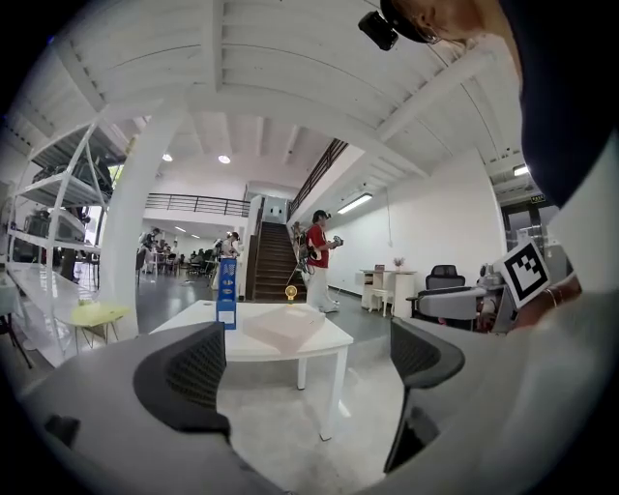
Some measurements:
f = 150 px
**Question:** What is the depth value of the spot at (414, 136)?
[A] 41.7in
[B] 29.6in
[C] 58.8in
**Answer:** C

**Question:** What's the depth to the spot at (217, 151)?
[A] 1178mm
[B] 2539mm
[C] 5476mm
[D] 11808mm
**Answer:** C

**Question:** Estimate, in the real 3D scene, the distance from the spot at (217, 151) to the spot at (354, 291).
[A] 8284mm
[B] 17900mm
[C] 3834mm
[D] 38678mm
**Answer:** A

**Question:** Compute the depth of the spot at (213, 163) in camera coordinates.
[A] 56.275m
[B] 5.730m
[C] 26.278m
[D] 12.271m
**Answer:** B

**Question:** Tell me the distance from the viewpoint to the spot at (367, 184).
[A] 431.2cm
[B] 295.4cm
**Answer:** B

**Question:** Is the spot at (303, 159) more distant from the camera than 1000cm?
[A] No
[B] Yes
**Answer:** A

